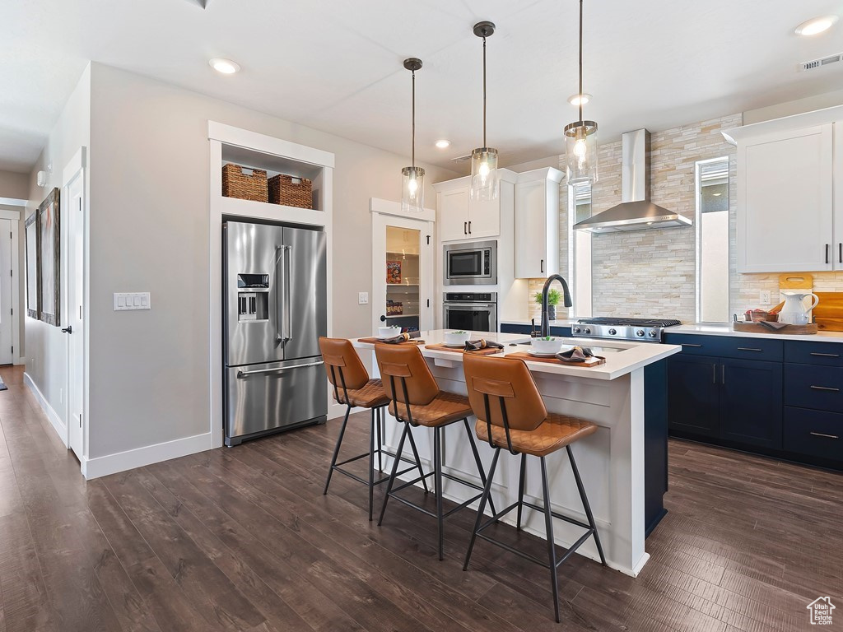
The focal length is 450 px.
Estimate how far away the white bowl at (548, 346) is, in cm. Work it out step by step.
Endpoints: (530, 346), (562, 345)
True size ~ 14.5 cm
Size in the image = sqrt((562 - 530)**2 + (346 - 345)**2) = 32 px
Distance = focal length * true size / size in the image = 450 * 14.5 / 32 = 203.9 cm
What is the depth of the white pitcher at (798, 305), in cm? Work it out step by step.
Endpoints: (782, 303), (818, 303)
True size ~ 26.5 cm
Size in the image = 818 - 782 = 36 px
Distance = focal length * true size / size in the image = 450 * 26.5 / 36 = 331.2 cm
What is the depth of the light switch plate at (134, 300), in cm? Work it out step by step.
Endpoints: (113, 301), (150, 301)
True size ~ 26.1 cm
Size in the image = 150 - 113 = 37 px
Distance = focal length * true size / size in the image = 450 * 26.1 / 37 = 317.4 cm
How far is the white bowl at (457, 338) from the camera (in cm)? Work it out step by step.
Endpoints: (444, 335), (470, 336)
True size ~ 15.0 cm
Size in the image = sqrt((470 - 444)**2 + (336 - 335)**2) = 26 px
Distance = focal length * true size / size in the image = 450 * 15.0 / 26 = 259.6 cm
